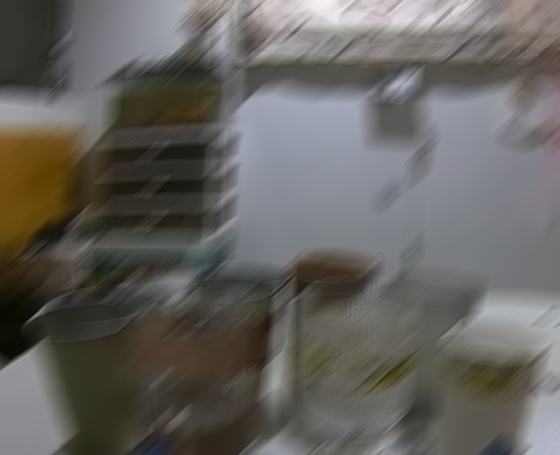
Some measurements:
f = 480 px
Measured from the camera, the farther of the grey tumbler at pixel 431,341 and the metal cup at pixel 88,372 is the grey tumbler.
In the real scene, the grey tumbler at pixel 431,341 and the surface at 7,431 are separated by 354 mm, point to point.
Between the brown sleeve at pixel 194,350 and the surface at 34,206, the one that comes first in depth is the brown sleeve at pixel 194,350.
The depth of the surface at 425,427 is 344 mm.
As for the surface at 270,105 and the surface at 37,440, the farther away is the surface at 270,105.
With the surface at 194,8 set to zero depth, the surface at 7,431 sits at -955 mm.
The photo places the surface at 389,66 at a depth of 1300 mm.
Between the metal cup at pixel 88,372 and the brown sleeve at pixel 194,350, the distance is 82 mm.
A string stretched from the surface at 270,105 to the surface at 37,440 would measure 1204 mm.
